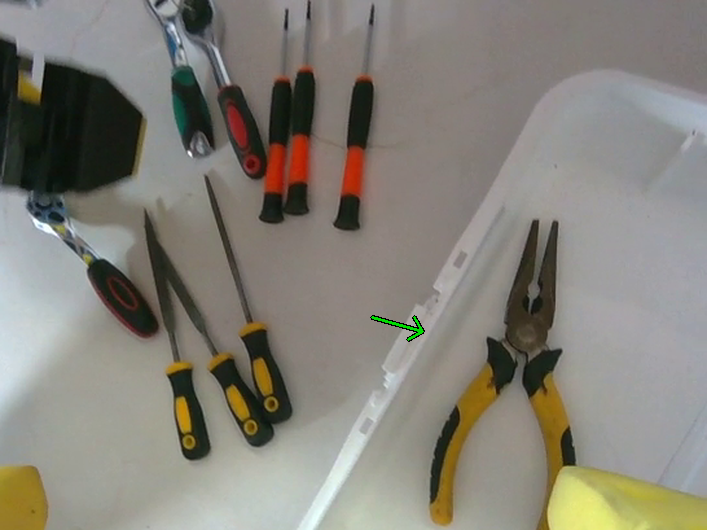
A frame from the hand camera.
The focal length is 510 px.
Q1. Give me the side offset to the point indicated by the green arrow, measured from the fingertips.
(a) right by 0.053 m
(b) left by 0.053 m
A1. a

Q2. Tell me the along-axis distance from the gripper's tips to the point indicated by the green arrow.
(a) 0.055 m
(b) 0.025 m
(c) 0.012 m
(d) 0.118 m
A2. d

